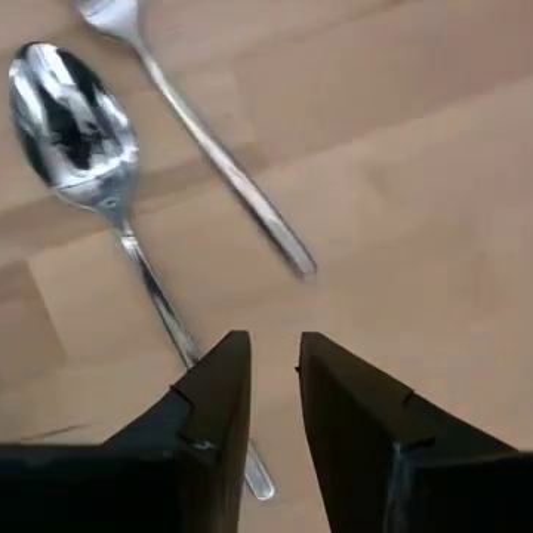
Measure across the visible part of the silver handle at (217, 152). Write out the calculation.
Real size ≈ 12.1 cm
Edges: (133, 44), (313, 275)
Size in pixels = √((313 − 133)² + (275 − 44)²) = 293 px
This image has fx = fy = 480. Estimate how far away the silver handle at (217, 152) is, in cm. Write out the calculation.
Distance = focal length × real size ÷ size in pixels = 480 × 12.1 ÷ 293 = 19.8 cm
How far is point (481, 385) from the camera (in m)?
0.221
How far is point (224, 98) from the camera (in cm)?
19.8
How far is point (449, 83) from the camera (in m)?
0.207
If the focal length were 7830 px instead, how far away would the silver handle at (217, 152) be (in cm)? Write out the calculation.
Distance = focal length × real size ÷ size in pixels = 7830 × 12.1 ÷ 293 = 323.4 cm
